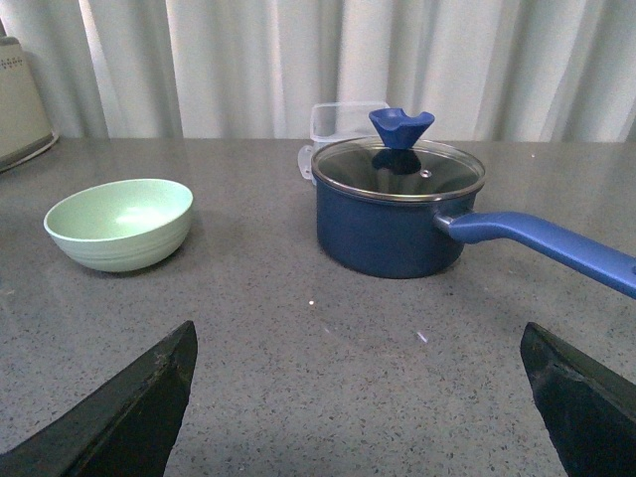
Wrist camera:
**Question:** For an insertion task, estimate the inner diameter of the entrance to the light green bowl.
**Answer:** 12.5 cm

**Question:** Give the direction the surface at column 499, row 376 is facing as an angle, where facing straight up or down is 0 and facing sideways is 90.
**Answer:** 0°

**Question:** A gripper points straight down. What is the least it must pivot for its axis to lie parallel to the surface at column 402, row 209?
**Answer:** 8°

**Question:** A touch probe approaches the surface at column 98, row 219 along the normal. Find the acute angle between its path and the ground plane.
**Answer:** 26°

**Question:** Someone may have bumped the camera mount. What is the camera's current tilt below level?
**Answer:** 30°

